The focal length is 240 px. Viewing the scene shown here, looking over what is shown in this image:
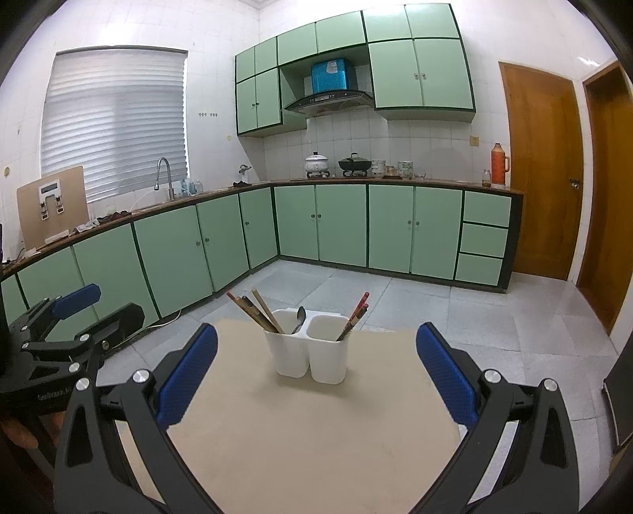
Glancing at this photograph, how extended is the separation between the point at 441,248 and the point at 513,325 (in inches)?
31.28

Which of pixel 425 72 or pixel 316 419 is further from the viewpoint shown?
pixel 425 72

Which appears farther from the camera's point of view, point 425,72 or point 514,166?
point 514,166

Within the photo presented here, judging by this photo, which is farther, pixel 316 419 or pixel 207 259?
pixel 207 259

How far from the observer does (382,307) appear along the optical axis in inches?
60.96

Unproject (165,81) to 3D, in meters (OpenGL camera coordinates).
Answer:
(-1.404, 1.631, -1.435)

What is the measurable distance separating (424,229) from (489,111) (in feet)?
4.34

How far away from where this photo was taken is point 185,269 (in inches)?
60.01

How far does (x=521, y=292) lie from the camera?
4.758 ft

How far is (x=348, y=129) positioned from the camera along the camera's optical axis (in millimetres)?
2186

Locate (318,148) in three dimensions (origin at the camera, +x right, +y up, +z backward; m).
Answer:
(0.008, 1.183, -2.422)

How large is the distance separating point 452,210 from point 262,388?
5.392ft

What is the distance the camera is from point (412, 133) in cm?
190.0

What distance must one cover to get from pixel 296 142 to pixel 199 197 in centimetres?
143.8

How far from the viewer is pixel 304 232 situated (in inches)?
88.24

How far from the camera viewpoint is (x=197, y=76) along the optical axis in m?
1.70

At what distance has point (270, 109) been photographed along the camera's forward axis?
2.04m

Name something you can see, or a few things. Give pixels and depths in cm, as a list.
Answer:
- metal spoon [301,318]: 44.2 cm
- white two-compartment utensil holder [311,356]: 40.5 cm
- beige table [317,435]: 31.6 cm
